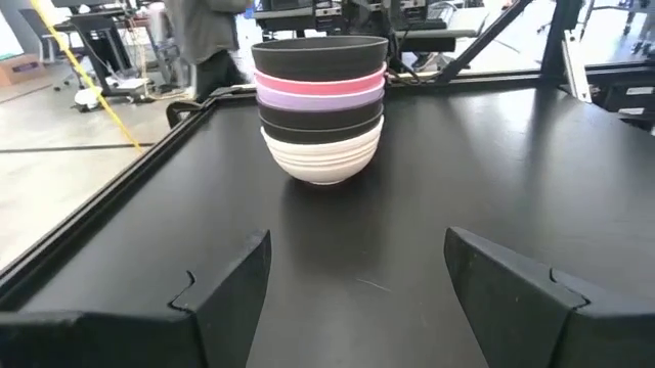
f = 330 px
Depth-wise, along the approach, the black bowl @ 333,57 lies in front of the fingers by 23cm.
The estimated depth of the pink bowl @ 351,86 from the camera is 32cm.
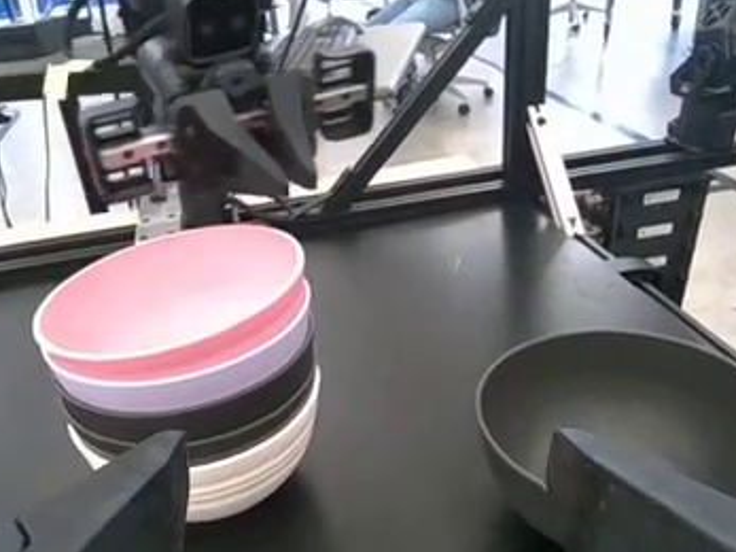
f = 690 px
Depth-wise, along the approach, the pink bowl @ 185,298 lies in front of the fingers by 32cm.
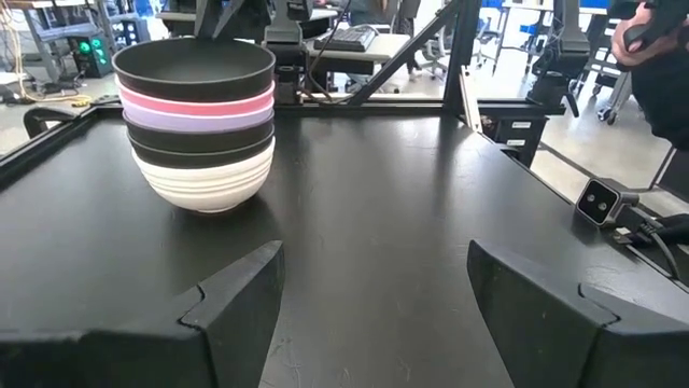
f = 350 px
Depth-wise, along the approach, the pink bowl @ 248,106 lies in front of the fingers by 24cm.
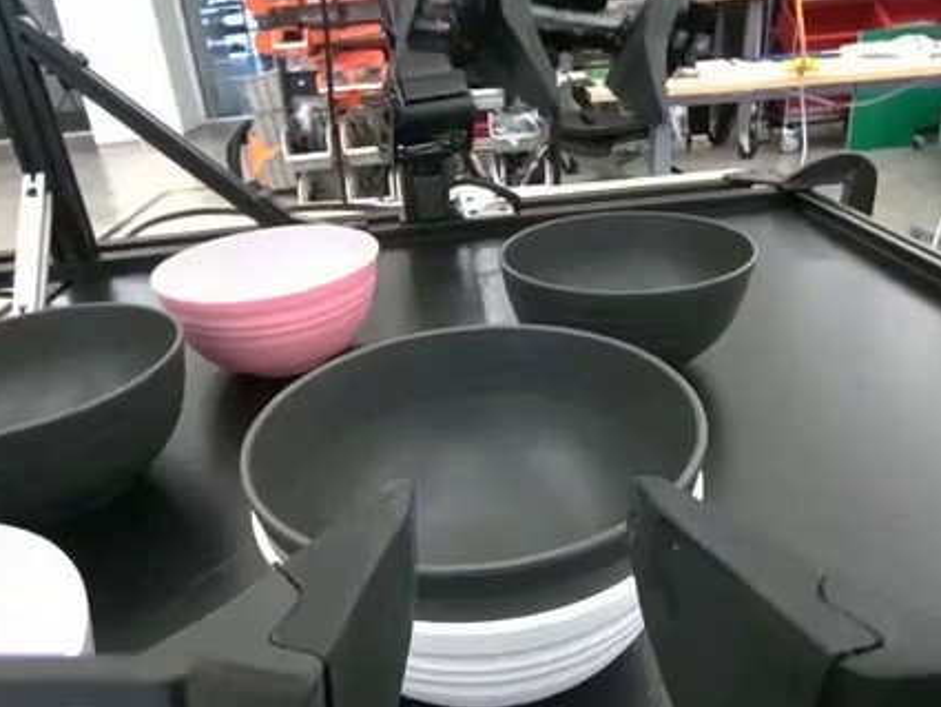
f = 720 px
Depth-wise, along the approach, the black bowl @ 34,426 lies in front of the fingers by 18cm.
